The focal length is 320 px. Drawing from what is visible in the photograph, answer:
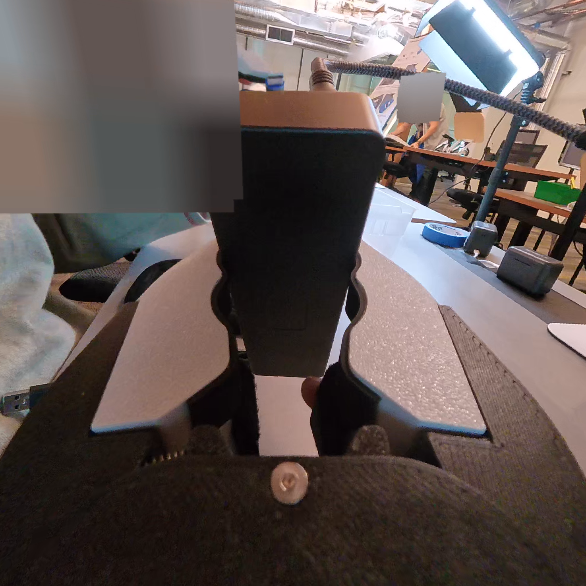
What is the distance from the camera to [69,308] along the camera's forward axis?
34.2cm

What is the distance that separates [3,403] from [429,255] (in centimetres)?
64.0

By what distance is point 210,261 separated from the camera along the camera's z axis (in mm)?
109

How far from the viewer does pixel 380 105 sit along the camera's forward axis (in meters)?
1.178

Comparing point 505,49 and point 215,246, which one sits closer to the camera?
point 215,246

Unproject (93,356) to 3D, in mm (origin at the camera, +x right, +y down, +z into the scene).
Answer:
(-47, 14, 76)

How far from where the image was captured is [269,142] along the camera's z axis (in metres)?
0.075

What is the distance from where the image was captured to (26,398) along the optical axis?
0.689 ft

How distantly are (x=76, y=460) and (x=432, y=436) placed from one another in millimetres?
65

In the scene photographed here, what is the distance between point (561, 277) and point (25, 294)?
3689 mm

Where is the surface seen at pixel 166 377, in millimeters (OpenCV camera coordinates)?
(-28, 18, 72)

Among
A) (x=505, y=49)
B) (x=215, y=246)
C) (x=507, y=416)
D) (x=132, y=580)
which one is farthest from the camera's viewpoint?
(x=505, y=49)

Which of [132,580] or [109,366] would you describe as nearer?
[132,580]

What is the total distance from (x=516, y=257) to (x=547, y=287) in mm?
65

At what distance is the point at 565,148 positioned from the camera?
249.4 centimetres

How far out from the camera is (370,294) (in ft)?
0.316

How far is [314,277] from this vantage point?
0.383ft

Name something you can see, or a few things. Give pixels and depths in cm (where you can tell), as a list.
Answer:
- hub (303, 231): 9.9 cm
- braided lead (443, 87)
